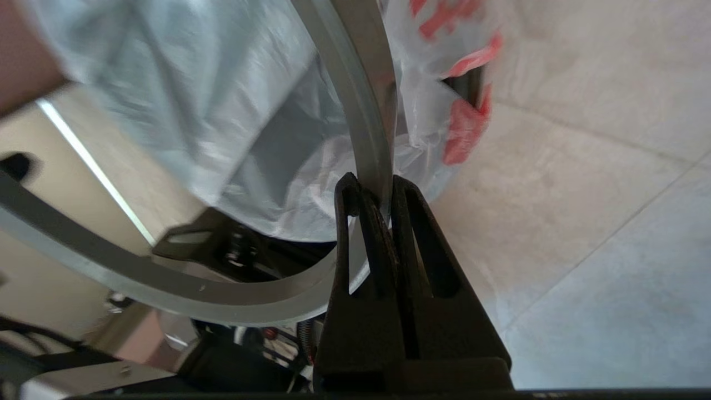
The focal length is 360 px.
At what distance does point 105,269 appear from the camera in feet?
0.687

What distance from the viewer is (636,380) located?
2.171 ft

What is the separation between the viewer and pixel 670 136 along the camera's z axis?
1.216 ft

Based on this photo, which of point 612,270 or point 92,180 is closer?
point 612,270

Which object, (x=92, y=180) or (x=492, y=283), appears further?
(x=92, y=180)

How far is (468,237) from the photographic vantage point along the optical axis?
23.07 inches

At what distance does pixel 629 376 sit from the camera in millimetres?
675

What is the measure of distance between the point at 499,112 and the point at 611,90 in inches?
4.35

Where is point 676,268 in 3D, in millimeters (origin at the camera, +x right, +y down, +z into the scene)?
(435, 90, 476)

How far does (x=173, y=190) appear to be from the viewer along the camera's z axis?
859 millimetres

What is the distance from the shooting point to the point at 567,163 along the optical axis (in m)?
0.435

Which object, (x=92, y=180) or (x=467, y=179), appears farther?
(x=92, y=180)

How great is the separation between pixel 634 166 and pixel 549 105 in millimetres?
124

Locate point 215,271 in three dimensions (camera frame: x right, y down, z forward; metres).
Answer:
(-0.178, 0.089, 0.454)

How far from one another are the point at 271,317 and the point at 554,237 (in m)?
0.471

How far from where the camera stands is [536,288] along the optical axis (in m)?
0.607

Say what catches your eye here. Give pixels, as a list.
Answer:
- grey band (366,99)

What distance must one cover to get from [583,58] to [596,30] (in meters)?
0.027
